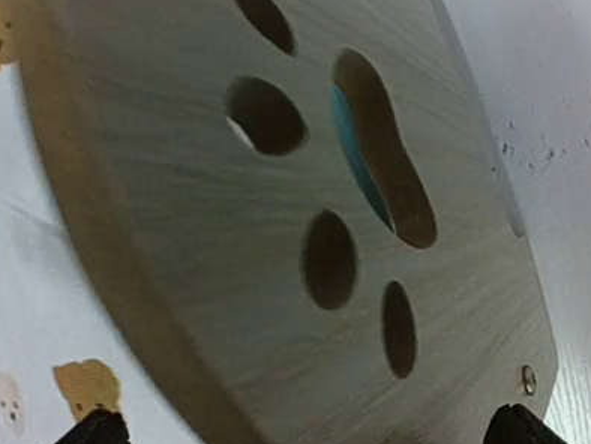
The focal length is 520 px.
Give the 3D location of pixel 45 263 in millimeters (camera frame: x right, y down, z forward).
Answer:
(-90, 16, 171)

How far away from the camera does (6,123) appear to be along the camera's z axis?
0.176 meters

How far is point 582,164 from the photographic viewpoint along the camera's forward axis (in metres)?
0.246

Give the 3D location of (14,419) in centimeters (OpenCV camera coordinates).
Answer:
(-13.2, 9.5, 20.8)

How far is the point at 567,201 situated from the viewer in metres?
0.250

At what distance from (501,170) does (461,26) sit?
0.290 feet

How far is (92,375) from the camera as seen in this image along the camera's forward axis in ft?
0.526

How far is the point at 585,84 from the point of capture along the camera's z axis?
0.799ft

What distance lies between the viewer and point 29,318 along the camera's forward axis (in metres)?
0.181

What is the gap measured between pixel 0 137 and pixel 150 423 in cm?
12.1

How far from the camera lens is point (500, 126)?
0.267 metres

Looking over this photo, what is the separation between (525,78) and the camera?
259 millimetres

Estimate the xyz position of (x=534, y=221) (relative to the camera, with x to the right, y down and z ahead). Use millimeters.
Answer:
(129, 1, 259)

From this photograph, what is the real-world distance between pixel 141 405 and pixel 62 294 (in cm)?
4.8

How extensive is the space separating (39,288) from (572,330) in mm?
257

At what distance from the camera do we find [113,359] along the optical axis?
15.8 centimetres
